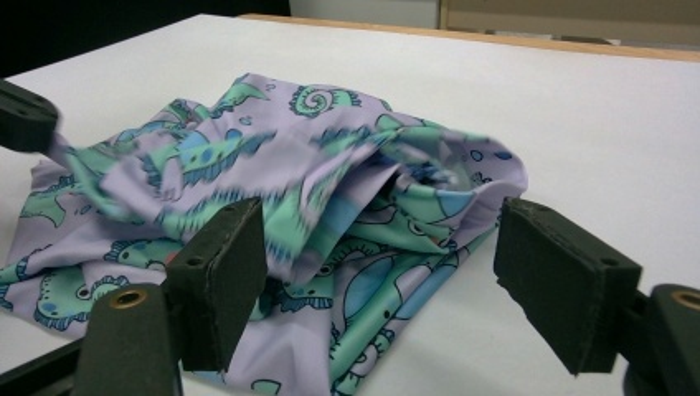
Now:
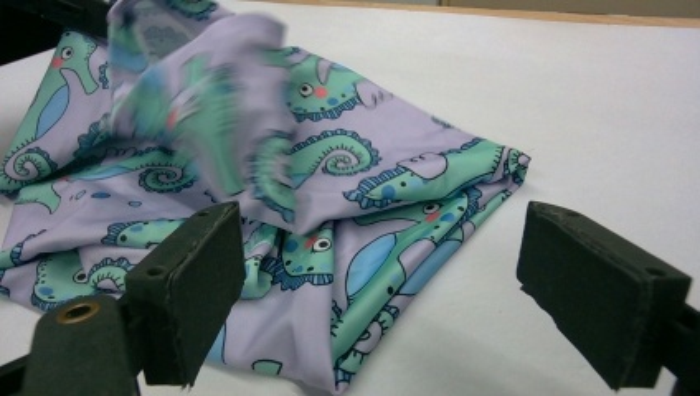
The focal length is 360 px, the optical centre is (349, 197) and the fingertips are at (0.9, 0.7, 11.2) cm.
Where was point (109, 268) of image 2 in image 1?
[112, 285]
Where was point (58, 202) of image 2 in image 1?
[63, 216]
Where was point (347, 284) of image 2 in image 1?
[345, 308]
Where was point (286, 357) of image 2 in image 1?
[285, 377]
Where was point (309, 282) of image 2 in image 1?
[310, 306]
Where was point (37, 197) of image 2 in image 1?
[41, 210]
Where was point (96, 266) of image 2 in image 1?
[97, 283]
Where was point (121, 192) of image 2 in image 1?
[125, 209]
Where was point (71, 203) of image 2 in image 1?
[76, 218]
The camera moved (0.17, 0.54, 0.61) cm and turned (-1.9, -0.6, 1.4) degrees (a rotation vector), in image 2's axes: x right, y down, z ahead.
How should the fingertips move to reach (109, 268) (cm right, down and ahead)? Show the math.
Match in image 1: (112, 285)
Lens distortion: small
Without the rotation = (112, 285) rotated by (1.9, 0.6, -1.4) degrees = (121, 278)
Disparity in x = 121 - 109 = 12 px
Pixels from centre = 121 - 349 = -228 px
Depth = (focal length · move right - pixels from centre · move ahead) / disparity = (360 · 0.17 - (-228) · 0.61) / 12 = (61.2 - (-139.08)) / 12 = 200.28 / 12 = 16.7 cm
Right of the camera = (x - centre x) · depth / focal length = (109 - 349) · 16.7 / 360 = -11.1 cm
Down from the camera = (y - centre y) · depth / focal length = (268 - 197) · 16.7 / 360 = 3.3 cm
Offset = (right, down, depth) - fingertips = (-11.1, 3.3, 16.7) - (0.9, 0.7, 11.2) = (-12.0, 2.6, 5.5) cm
Between the fingers? no
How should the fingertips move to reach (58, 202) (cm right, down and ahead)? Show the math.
Match in image 1: (63, 216)
Lens distortion: small
Without the rotation = (63, 216) rotated by (1.9, 0.6, -1.4) degrees = (70, 211)
Disparity in x = 70 - 58 = 12 px
Pixels from centre = 70 - 349 = -279 px
Depth = (focal length · move right - pixels from centre · move ahead) / disparity = (360 · 0.17 - (-279) · 0.61) / 12 = (61.2 - (-170.19)) / 12 = 231.39 / 12 = 19.3 cm
Right of the camera ≈ -15.8 cm
Down from the camera ≈ 0.3 cm
Offset = (right, down, depth) - fingertips = (-15.8, 0.3, 19.3) - (0.9, 0.7, 11.2) = (-16.7, -0.4, 8.1) cm
Between the fingers? no
